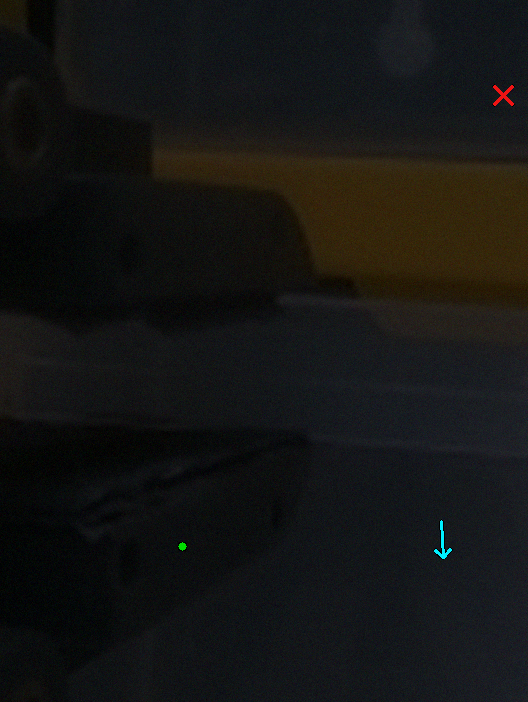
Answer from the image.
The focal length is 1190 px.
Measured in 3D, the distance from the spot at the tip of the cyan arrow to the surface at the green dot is 30 millimetres.
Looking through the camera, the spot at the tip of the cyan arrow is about 103 millimetres away.
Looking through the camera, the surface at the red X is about 98 millimetres away.
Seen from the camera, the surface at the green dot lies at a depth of 82 millimetres.
